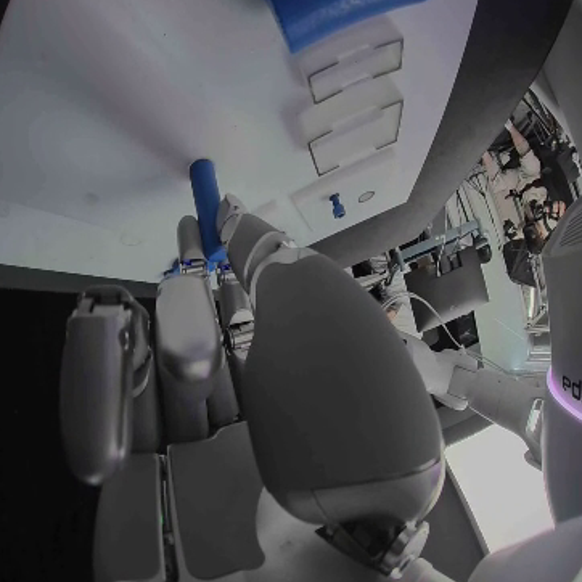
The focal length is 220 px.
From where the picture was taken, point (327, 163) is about 14.8 cm away.
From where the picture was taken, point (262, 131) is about 12.7 cm away.
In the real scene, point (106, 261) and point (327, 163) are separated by 24.3 cm, point to point.
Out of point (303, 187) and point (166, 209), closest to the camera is point (166, 209).
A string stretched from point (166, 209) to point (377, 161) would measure 19.5 cm.
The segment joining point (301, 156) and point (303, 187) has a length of 4.2 cm.
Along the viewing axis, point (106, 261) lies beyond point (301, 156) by 2.5 cm.
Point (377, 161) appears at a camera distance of 18.7 cm.
